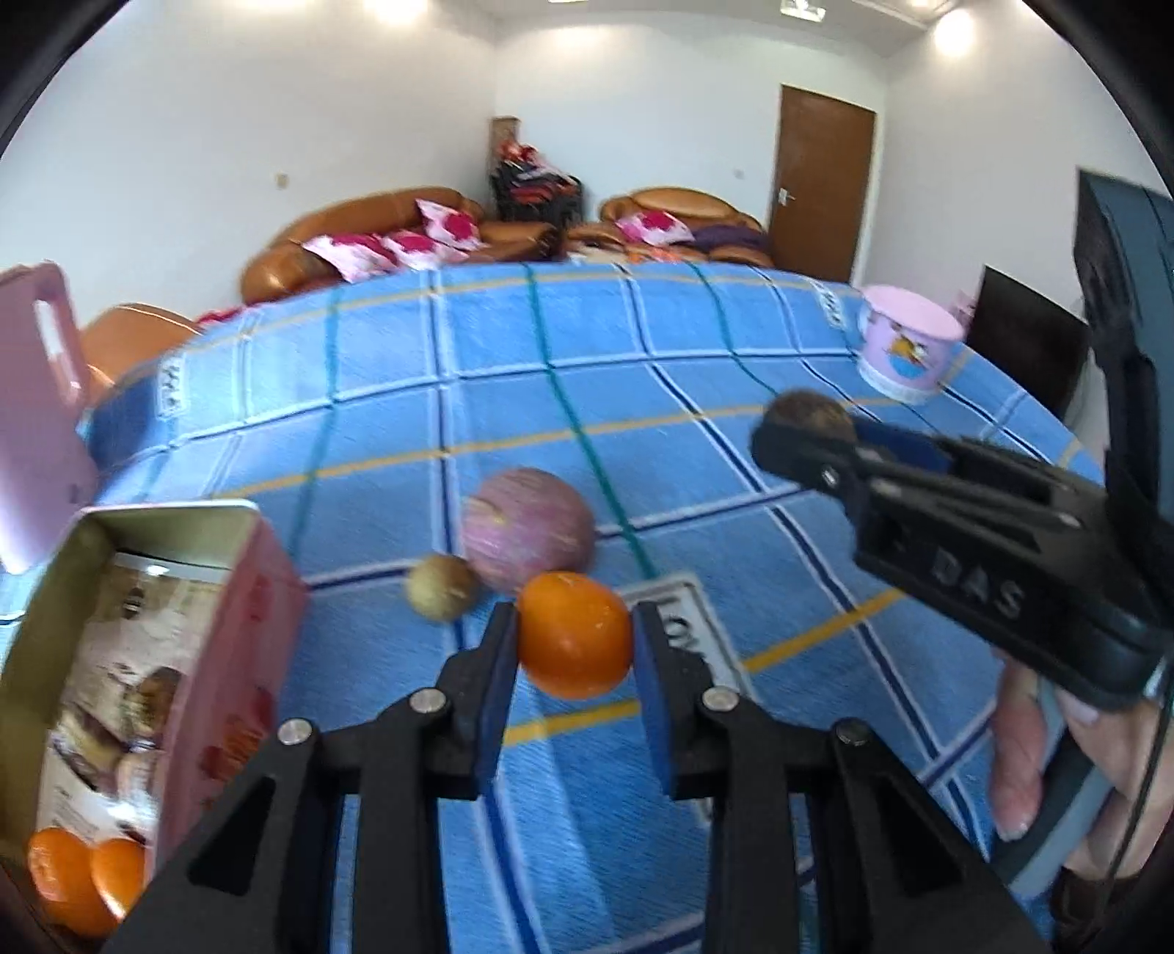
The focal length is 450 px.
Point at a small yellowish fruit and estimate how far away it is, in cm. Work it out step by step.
Pixel: (442, 587)
Opposite edges: (421, 560), (462, 615)
Size in the image = √((462 - 421)² + (615 - 560)²) = 69 px
Physical size ≈ 2.4 cm
Depth = focal length × physical size / size in the image = 450 × 2.4 / 69 = 15.7 cm
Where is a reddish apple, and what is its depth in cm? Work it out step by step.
Pixel: (529, 529)
Opposite edges: (460, 548), (589, 506)
Size in the image = √((589 - 460)² + (548 - 506)²) = 136 px
Physical size ≈ 4.7 cm
Depth = focal length × physical size / size in the image = 450 × 4.7 / 136 = 15.6 cm
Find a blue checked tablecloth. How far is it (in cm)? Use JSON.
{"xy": [439, 410], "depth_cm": 27.2}
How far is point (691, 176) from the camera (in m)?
3.067
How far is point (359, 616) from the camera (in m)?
0.159
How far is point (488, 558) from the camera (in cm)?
14.8
